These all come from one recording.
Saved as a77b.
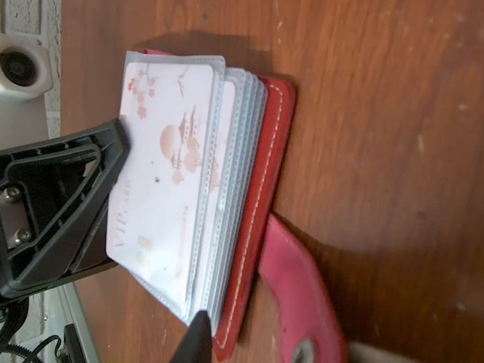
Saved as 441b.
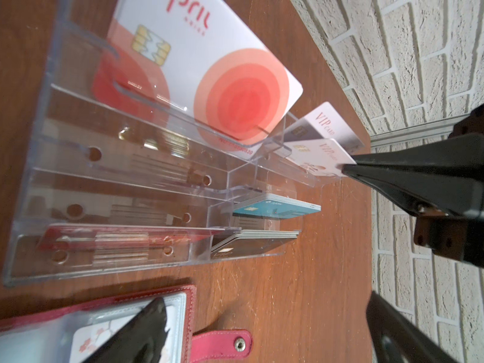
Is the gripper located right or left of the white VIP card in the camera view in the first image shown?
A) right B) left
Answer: A
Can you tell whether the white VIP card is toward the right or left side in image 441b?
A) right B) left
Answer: A
